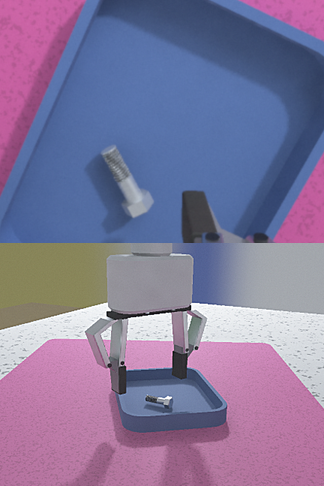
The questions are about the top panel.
**Question:** Estimate the camera's range to the tray at <172, 135>. (in cm)
**Answer:** The estimated depth of the tray at <172, 135> from the camera is 19.5 centimetres.

**Question:** Pixel <3, 112> closer than 25 centimetres to the lens?
**Answer:** yes

**Question:** Depth to the bolt at <127, 184>, please. (in cm)
**Answer:** The bolt at <127, 184> has a depth from the camera of 19.0 centimetres.

**Question:** From where this photo was taken, how far away is pixel <50, 176> (cm)?
**Answer:** Looking through the camera, pixel <50, 176> is about 19.8 centimetres away.

**Question:** Looking at this photo, what's the depth of pixel <106, 75> (cm)?
**Answer:** Pixel <106, 75> is at a depth of 18.5 centimetres.

**Question:** Depth reading at pixel <220, 202> (cm)?
**Answer:** The distance between the lens and pixel <220, 202> is 20.5 centimetres.

**Question:** How far from the camera would you say pixel <127, 222> is (cm)?
**Answer:** The estimated depth of pixel <127, 222> from the camera is 20.6 centimetres.

